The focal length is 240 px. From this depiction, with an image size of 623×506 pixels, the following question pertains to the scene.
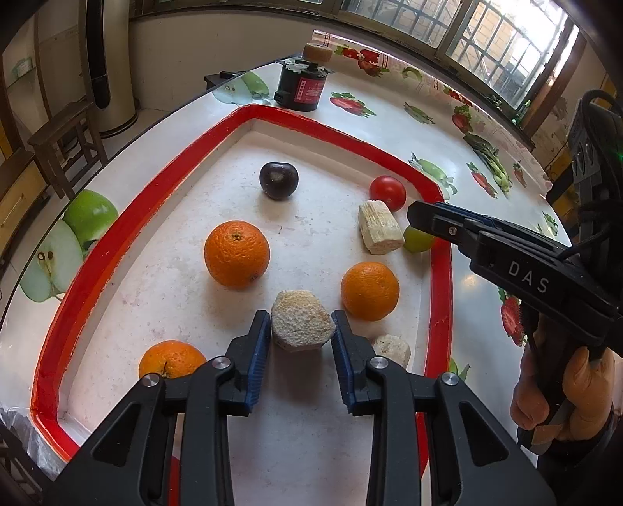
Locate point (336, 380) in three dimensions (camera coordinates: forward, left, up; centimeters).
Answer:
(12.2, -2.1, -7.1)

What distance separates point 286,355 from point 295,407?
0.030 m

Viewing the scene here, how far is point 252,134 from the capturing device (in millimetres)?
214

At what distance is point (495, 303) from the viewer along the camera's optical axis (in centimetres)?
18.7

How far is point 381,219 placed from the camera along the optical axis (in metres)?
0.158

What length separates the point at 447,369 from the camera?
110 mm

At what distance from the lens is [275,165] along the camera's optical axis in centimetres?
16.3

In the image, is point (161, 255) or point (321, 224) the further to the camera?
point (321, 224)

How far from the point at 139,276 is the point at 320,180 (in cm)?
15.9

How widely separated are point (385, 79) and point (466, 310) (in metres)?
0.524

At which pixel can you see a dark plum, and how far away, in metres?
[278,181], 0.162 metres

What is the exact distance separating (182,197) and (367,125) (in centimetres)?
26.2

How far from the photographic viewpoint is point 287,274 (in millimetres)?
149

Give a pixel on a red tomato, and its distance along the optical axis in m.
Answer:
(388,193), 0.178 m

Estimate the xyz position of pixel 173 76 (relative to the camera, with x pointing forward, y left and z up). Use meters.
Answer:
(1.167, 0.888, 1.260)

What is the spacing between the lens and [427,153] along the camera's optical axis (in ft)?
0.986

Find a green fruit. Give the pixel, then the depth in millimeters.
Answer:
(419,239), 174 millimeters

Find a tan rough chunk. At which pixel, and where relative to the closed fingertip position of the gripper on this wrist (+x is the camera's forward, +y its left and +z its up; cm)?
[302,321], offset (-2.6, -0.2, 0.5)

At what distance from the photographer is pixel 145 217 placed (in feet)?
0.422

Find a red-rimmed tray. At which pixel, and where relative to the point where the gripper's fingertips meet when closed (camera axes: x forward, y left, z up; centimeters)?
(117, 249), offset (-2.0, 10.6, 3.8)

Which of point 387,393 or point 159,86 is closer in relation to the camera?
point 387,393

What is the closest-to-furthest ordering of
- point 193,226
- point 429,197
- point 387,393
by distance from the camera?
point 387,393
point 193,226
point 429,197
